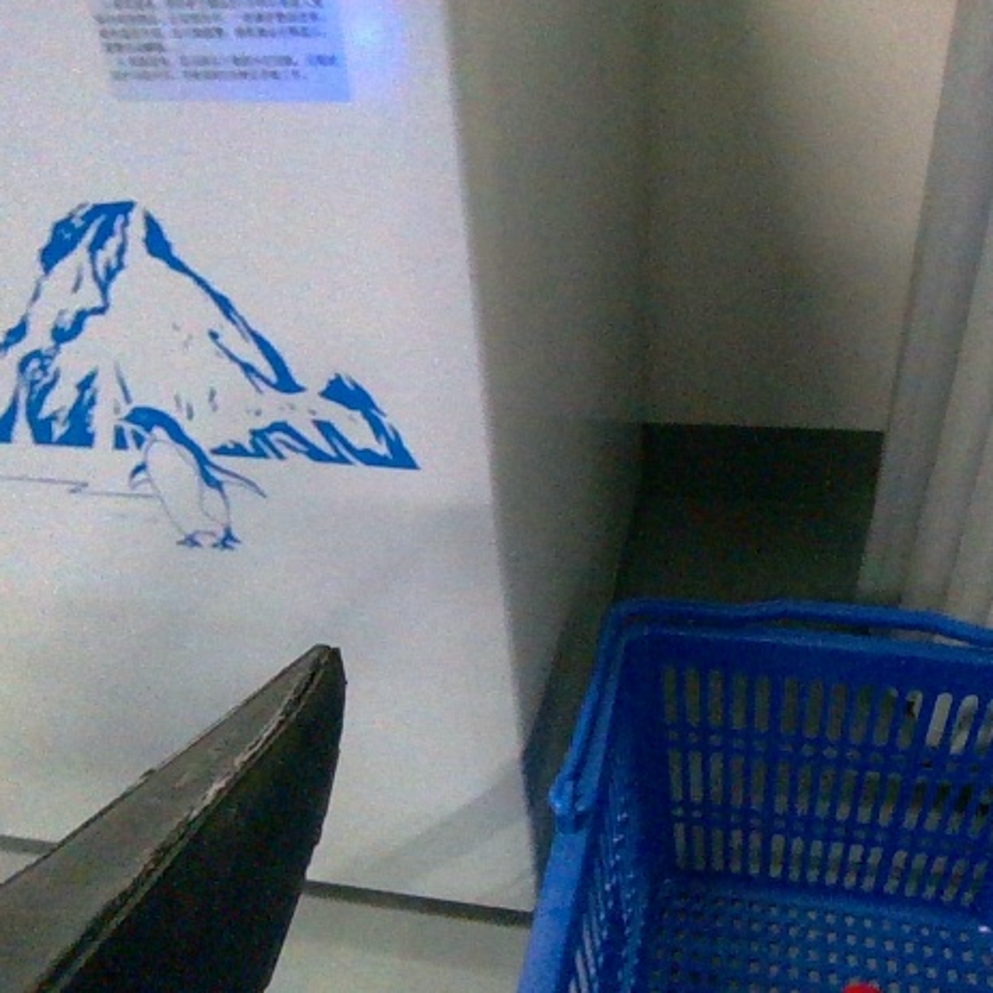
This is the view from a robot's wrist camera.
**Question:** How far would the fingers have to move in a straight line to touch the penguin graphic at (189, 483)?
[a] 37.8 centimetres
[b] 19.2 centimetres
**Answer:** a

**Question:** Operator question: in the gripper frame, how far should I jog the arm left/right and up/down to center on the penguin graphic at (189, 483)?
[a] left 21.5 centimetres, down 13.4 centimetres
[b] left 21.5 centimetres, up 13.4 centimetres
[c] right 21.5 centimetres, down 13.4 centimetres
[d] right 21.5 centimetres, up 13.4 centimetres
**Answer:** a

